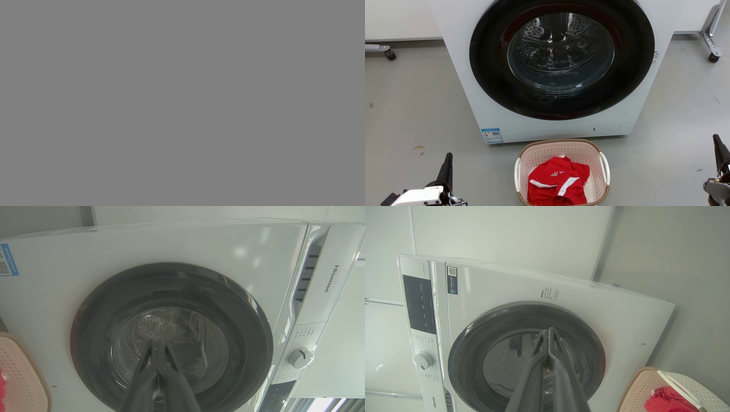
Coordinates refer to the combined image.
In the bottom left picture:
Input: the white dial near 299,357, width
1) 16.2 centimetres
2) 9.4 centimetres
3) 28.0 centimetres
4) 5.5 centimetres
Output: 4)
